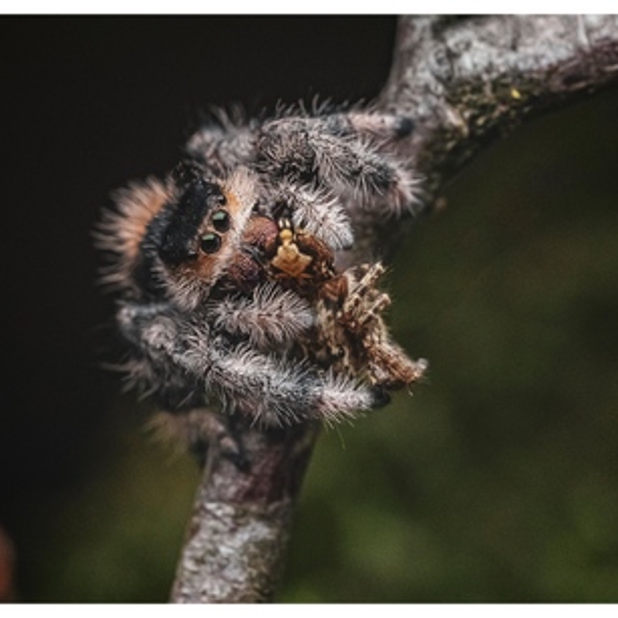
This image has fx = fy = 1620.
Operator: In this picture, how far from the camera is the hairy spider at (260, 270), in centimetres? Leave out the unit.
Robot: 6.9
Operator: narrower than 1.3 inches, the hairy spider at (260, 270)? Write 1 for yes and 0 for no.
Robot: 1
